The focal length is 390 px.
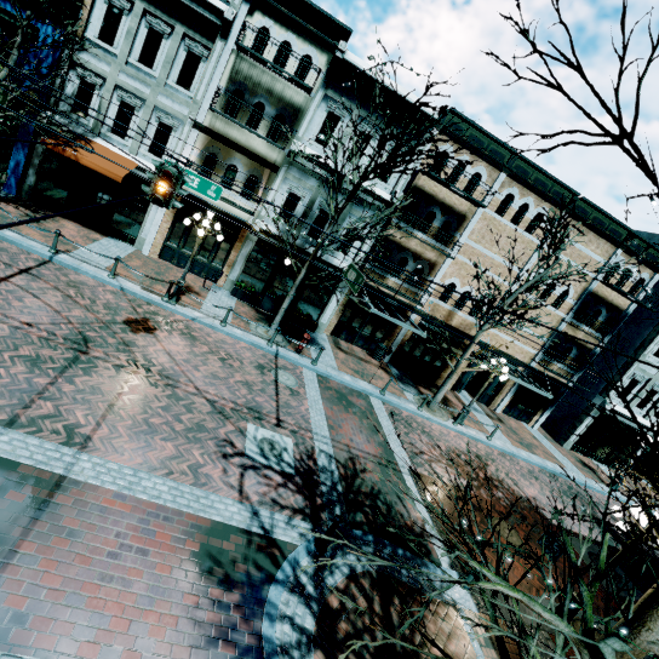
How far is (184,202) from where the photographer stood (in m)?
16.9

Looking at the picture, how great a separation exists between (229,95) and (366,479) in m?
15.6

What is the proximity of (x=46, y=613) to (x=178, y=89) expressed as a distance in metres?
17.5

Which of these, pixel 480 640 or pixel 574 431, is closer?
pixel 480 640

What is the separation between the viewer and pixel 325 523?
884 cm

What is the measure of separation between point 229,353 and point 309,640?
8.76 metres

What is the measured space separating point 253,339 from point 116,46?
12966mm

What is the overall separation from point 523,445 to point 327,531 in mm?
16550

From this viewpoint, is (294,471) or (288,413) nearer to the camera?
(294,471)

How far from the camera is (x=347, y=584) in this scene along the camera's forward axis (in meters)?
7.75

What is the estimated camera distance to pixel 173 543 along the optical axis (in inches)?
259

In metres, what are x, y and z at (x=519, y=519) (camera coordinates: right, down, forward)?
(6.39, 6.40, 13.81)

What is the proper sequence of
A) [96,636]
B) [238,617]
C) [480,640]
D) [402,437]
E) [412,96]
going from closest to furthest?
[96,636] → [238,617] → [480,640] → [402,437] → [412,96]

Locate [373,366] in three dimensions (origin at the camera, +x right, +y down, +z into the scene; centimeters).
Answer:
(218, 182, 1977)

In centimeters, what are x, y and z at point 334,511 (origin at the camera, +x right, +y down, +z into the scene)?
(10, 426, 933)

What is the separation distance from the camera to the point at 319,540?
26.6 ft

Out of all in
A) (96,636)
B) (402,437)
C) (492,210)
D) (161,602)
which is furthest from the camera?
(492,210)

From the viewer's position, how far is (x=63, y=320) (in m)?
10.2

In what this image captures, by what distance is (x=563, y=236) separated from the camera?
53.2 feet

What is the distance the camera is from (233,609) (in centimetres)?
620

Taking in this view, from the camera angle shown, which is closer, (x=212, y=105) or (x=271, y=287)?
(x=212, y=105)

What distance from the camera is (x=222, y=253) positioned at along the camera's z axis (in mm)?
18096

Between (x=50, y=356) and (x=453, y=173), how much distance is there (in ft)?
53.1
